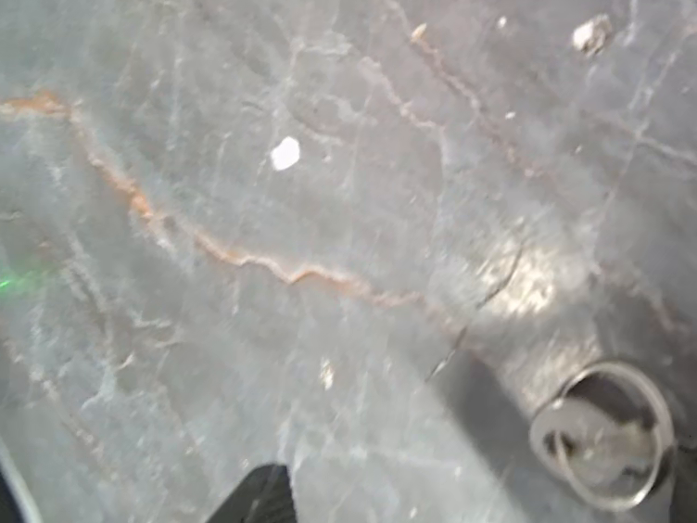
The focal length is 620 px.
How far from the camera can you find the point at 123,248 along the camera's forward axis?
18.7 centimetres

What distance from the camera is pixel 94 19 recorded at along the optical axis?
0.597 ft

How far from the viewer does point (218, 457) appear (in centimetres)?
17.4

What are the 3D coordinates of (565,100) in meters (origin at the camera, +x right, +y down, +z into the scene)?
(0.037, -0.026, 0.099)

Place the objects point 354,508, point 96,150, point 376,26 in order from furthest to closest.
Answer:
point 96,150 → point 354,508 → point 376,26

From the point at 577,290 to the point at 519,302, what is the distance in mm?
12

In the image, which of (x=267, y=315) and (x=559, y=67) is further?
(x=267, y=315)

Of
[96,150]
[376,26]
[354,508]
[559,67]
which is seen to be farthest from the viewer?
[96,150]

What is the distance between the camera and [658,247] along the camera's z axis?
9.4 centimetres

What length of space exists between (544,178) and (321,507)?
88 mm

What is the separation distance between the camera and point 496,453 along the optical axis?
0.121m

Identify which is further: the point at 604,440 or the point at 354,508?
the point at 354,508

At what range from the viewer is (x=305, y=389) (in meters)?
0.151

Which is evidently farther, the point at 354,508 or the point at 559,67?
the point at 354,508

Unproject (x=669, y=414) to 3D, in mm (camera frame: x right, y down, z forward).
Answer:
(52, 23, 97)

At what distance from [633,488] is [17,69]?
0.666 ft

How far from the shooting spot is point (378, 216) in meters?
0.129

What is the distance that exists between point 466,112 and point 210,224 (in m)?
0.075

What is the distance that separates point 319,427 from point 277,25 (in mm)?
84

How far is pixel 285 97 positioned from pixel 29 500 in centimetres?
16.2

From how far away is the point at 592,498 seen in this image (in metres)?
0.109

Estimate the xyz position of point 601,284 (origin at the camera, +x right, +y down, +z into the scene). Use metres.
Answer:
(0.043, 0.004, 0.101)

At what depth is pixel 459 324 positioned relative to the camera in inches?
4.77
